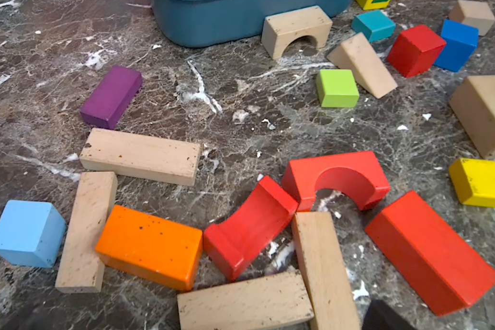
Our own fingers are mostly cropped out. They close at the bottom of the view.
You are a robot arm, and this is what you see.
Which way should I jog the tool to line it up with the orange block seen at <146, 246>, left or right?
left
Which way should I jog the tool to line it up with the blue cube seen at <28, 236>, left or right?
left
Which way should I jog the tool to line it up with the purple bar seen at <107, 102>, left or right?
left
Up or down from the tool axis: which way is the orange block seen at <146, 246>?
down
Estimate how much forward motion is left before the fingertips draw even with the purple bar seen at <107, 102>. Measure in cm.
19.6 cm
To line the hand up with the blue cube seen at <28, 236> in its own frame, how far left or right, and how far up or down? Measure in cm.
left 10.5 cm, down 5.0 cm
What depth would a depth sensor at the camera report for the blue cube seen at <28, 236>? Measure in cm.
19.3 cm
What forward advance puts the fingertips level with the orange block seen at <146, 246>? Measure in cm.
7.9 cm
